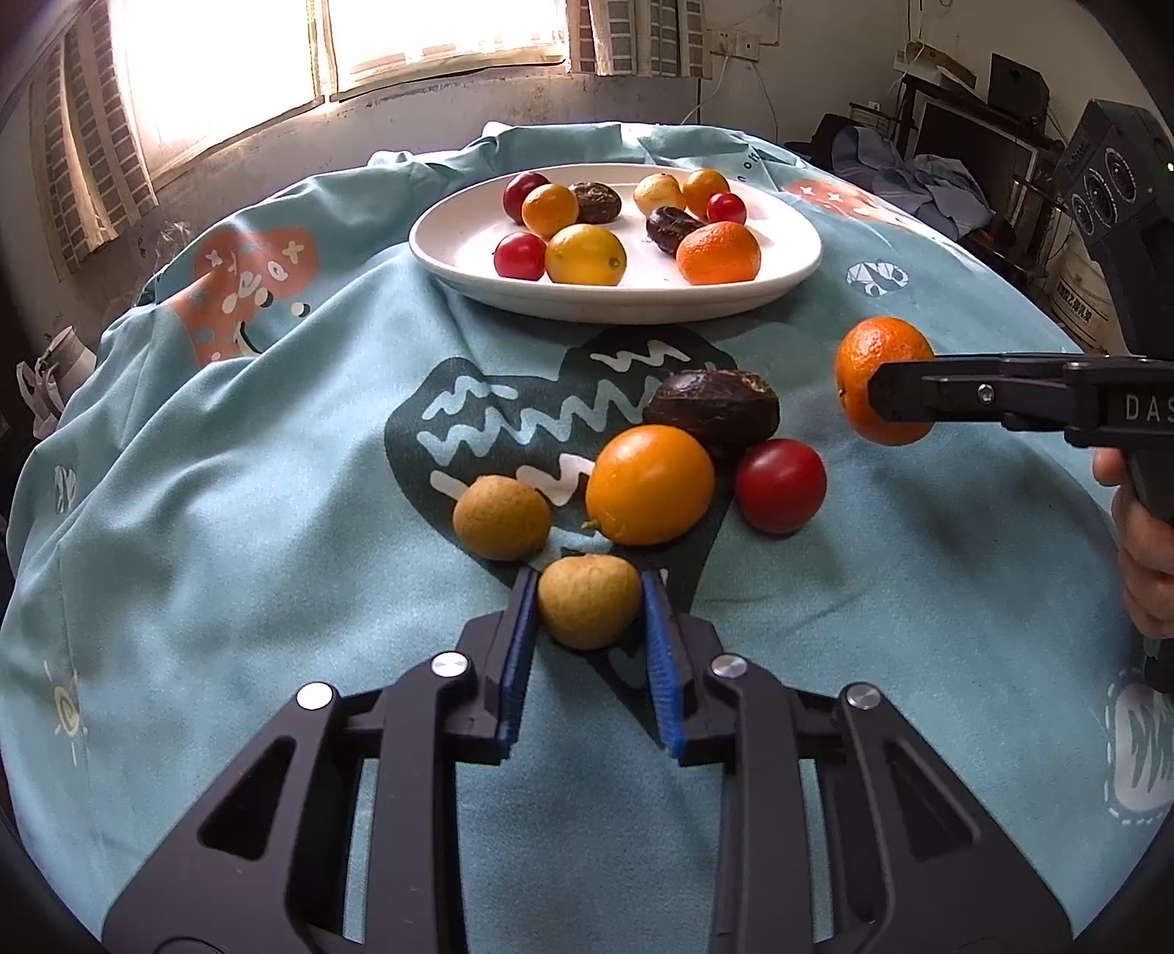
Prompt: In a horizontally flipped copy of this photo, which side of the dark fruit located at [780, 481] would the small tan fruit located at [588, 597] be on: right or left?
Response: right

Prompt: A hand reaching in from which edge of the photo is less likely to knock the dark fruit located at [780, 481], left or right?
Response: left

